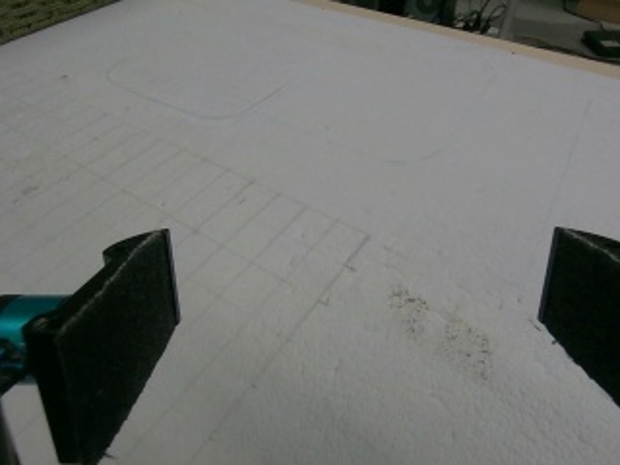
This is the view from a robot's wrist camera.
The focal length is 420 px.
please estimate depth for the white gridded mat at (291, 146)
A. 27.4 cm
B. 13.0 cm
A
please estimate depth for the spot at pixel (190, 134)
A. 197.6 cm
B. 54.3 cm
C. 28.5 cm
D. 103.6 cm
C
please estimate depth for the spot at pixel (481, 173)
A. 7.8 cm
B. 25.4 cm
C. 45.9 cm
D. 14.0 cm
B
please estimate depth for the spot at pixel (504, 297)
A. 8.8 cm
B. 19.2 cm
B
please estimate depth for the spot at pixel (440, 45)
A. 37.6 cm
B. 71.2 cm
A
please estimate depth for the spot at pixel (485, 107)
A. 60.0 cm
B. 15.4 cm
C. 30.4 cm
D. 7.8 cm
C
